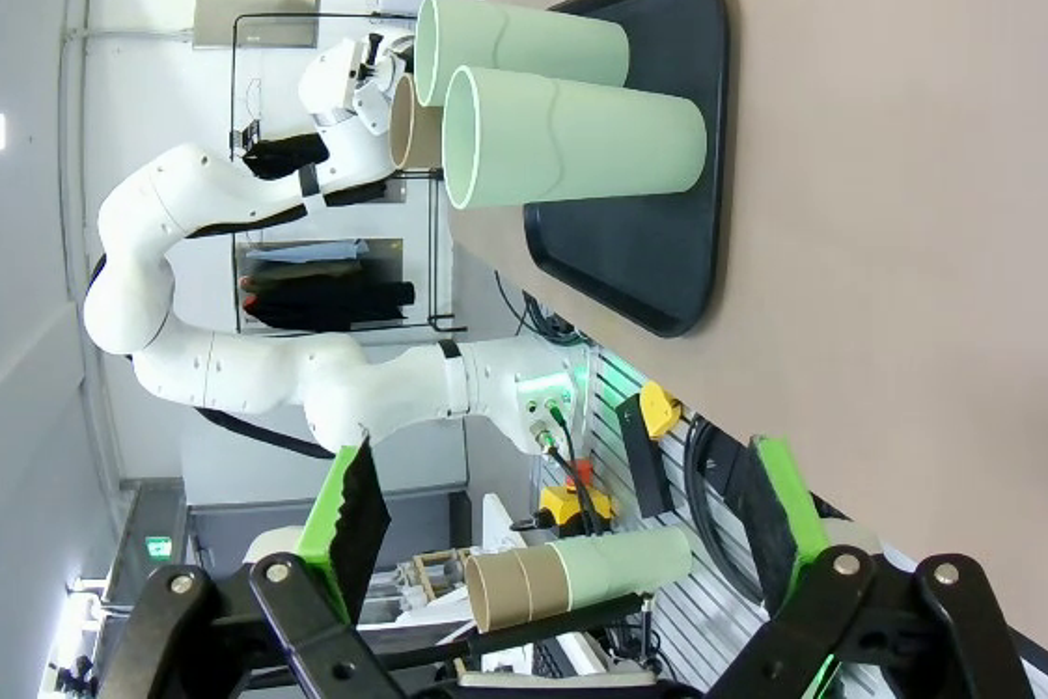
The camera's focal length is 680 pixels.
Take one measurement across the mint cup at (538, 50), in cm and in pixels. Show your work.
True size ~ 16.8 cm
Endpoints: (416, 50), (627, 50)
Apparent size = 627 - 416 = 211 px
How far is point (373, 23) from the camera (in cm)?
390.3
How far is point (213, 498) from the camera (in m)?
3.96
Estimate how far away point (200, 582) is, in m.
0.09
